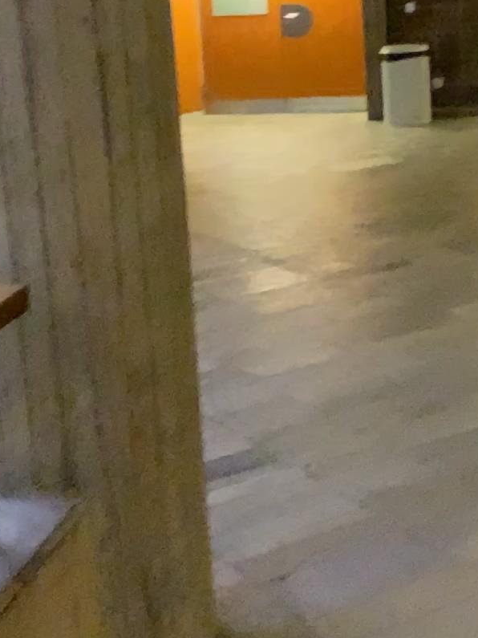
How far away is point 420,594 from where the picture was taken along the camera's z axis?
303 centimetres

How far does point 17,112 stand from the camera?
2.34 m

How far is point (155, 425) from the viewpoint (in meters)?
2.61

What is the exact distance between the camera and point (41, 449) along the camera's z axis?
2513mm

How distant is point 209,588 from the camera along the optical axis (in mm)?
3092

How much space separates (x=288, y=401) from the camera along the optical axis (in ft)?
14.5

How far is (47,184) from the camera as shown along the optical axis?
2.38 m

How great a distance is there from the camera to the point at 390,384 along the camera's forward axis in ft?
14.8
